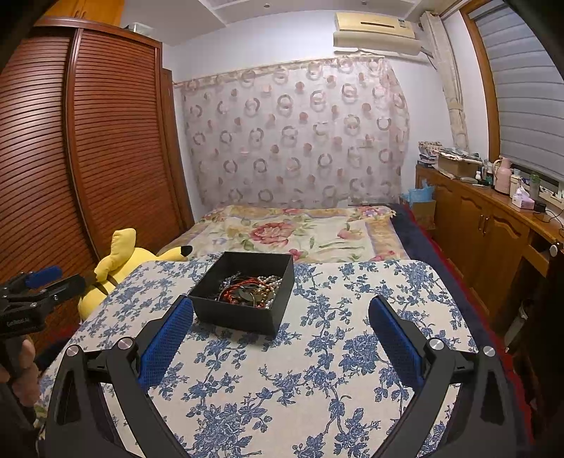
Is the point at <457, 165> or the point at <219, 68> the nearer one? The point at <457, 165>.
Which lies at the greater depth: the point at <460, 179> or the point at <355, 260>? The point at <460, 179>.
How far does the point at <342, 125> lie from the point of view of this shot? Report lengths in cm. Roughly is fine. 183 centimeters.
Let me know the depth of the point at <272, 328>. Report lengths in cm. Roughly is fine. 27 centimeters.
Between the point at <272, 328> and the point at <355, 260>, what's the distance? Report lengths in cm. Roughly is fine. 71 centimeters.
Camera-to-point at <200, 100> range? Report lengths in cm. Roughly is fine. 188 centimeters.
